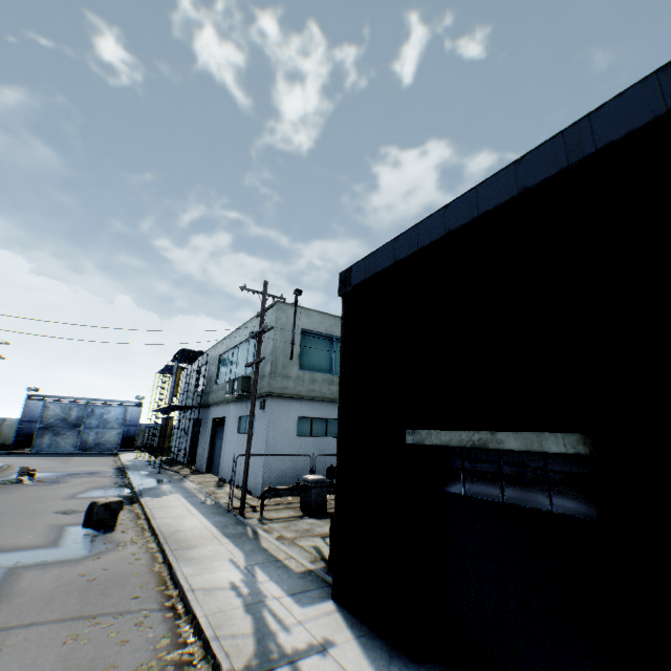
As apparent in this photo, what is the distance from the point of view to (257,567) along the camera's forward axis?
8.07 m

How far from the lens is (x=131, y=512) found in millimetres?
13562

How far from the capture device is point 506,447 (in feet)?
14.2

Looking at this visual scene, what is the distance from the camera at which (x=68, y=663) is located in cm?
491

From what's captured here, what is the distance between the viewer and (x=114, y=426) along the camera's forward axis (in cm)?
4166

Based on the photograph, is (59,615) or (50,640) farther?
(59,615)

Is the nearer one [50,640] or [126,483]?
[50,640]

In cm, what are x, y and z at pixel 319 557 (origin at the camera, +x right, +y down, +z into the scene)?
(-43, 589, 891)

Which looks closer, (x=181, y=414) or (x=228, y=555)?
(x=228, y=555)

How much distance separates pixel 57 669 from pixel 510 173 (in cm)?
875

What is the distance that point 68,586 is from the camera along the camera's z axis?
7.21 metres

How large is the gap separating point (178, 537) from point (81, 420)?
3957 cm

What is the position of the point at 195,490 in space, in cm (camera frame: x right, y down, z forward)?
(-741, 818, 1775)

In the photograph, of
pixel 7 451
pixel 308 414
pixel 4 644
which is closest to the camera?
pixel 4 644

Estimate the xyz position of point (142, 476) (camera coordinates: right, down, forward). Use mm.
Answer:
(-12549, 9148, 21766)

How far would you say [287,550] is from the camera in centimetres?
928

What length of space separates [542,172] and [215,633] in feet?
25.6

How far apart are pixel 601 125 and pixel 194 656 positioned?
8.32m

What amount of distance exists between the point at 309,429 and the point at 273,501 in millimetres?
3956

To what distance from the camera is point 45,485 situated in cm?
1838

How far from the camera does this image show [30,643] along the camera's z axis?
17.5 feet

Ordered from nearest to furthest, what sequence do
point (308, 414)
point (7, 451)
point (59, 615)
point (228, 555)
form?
1. point (59, 615)
2. point (228, 555)
3. point (308, 414)
4. point (7, 451)

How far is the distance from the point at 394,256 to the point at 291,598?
684 cm
